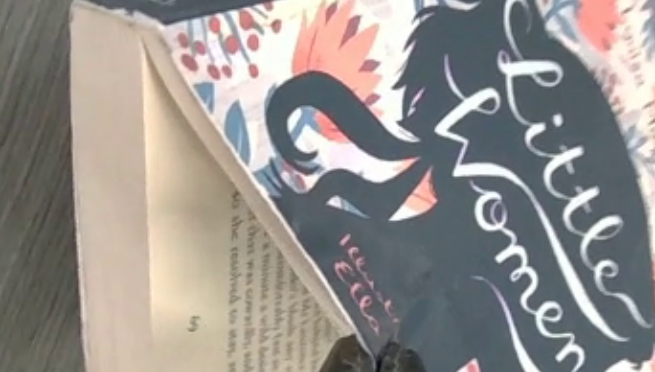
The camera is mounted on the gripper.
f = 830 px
Question: What's the range from the camera to the surface at [142, 144] in centimeters?
Answer: 14.8 centimetres

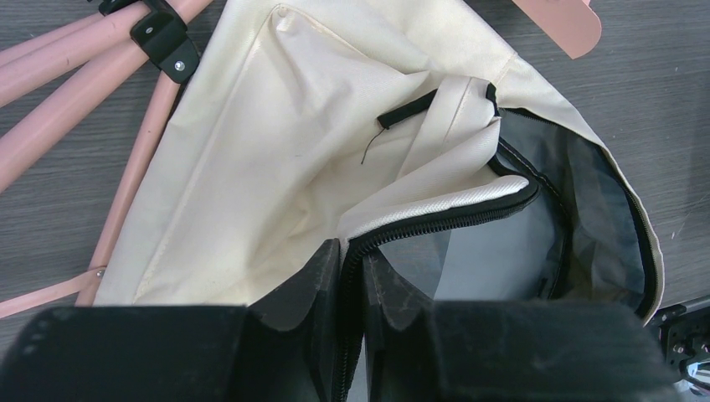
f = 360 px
Question: What's the range from the camera to the surface at [115, 64] in centimeters?
Answer: 21.2 centimetres

